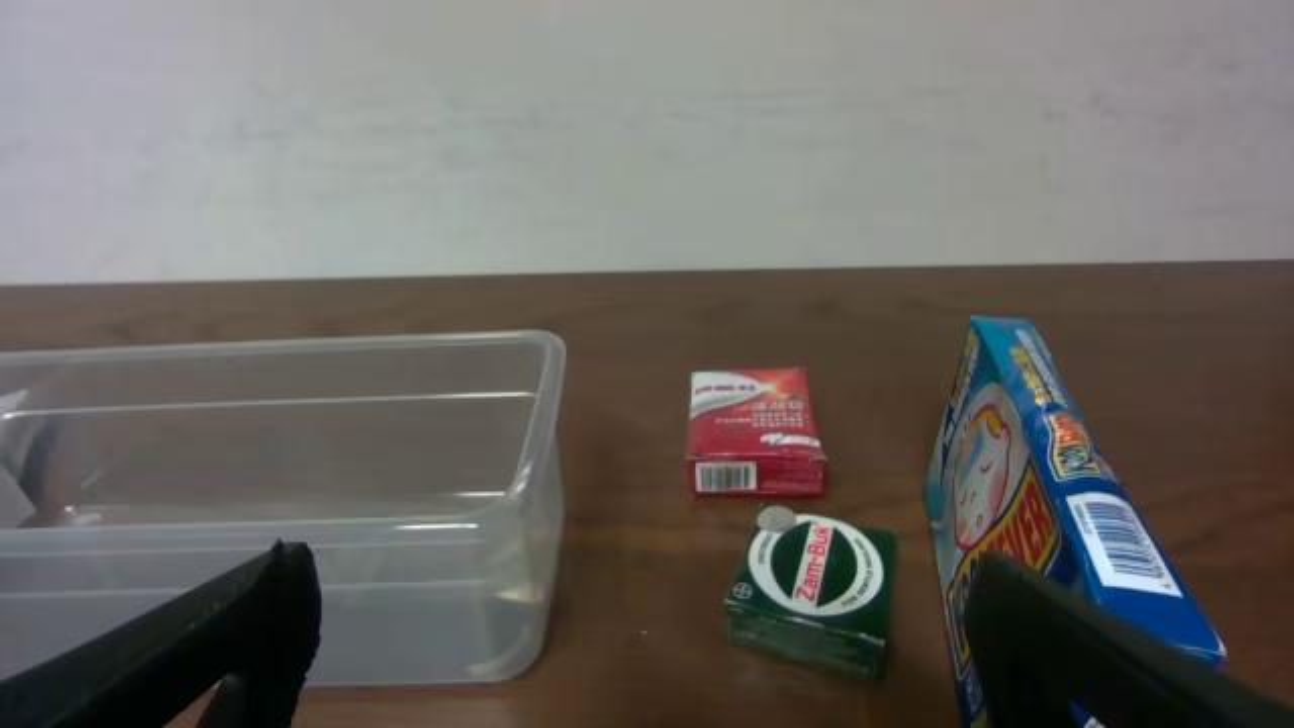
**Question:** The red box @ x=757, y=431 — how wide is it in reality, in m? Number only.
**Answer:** 0.067

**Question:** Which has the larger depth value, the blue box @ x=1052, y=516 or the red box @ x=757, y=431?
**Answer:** red box

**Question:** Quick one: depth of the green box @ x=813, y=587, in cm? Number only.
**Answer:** 26.5

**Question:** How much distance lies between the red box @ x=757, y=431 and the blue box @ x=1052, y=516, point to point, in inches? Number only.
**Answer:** 6.2

